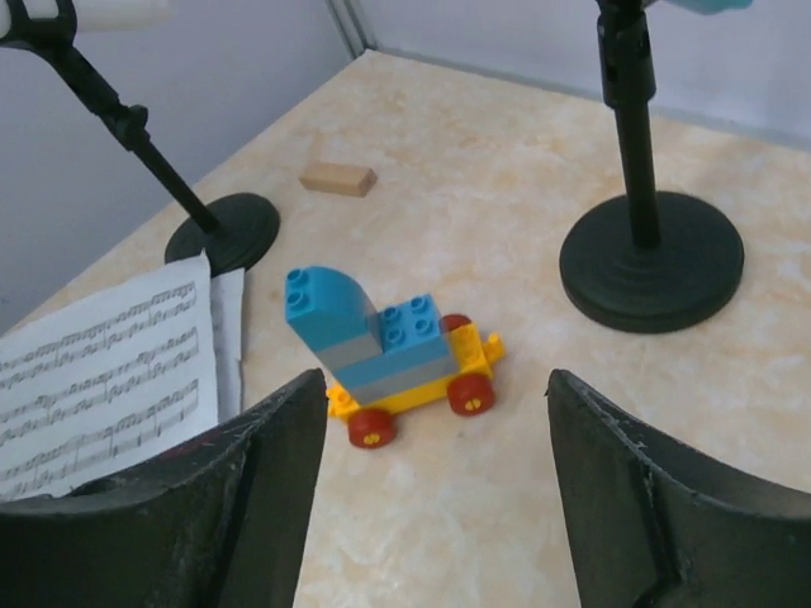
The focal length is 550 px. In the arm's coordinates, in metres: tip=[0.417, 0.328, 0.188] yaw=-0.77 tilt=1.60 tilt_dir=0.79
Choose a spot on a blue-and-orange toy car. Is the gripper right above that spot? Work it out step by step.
Blue-and-orange toy car: at (390, 356)
Where the gripper would land: (537, 568)
Gap right in the picture ≈ -0.059 m
Gap up in the picture ≈ 0.094 m
Picture right, in the arm's axes = (cos(yaw), sin(yaw)) = (cos(-0.77), sin(-0.77)) = (0.718, -0.696)
Picture up, in the arm's axes = (-sin(yaw), cos(yaw)) = (0.696, 0.718)
Move = gap right × picture right + gap up × picture up = -0.059 × (0.718, -0.696) + 0.094 × (0.696, 0.718) = (0.023, 0.109) m
New position = tip + move = (0.417, 0.328) + (0.023, 0.109) = (0.440, 0.437) m
Distance to move = √(0.023² + 0.109²) = 0.111 m
Lined up (within 0.02 m)? 0.111 ≥ 0.02, so no
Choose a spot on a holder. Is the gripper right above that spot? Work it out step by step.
Holder: at (650, 260)
Where the gripper would land: (537, 568)
Gap right in the picture ≈ 0.093 m
Gap up in the picture ≈ 0.164 m
Picture right, in the arm's axes = (cos(yaw), sin(yaw)) = (cos(-0.77), sin(-0.77)) = (0.718, -0.696)
Picture up, in the arm's axes = (-sin(yaw), cos(yaw)) = (0.696, 0.718)
Move = gap right × picture right + gap up × picture up = 0.093 × (0.718, -0.696) + 0.164 × (0.696, 0.718) = (0.181, 0.053) m
New position = tip + move = (0.417, 0.328) + (0.181, 0.053) = (0.598, 0.381) m
Distance to move = √(0.181² + 0.053²) = 0.189 m
Lined up (within 0.02 m)? 0.189 ≥ 0.02, so no
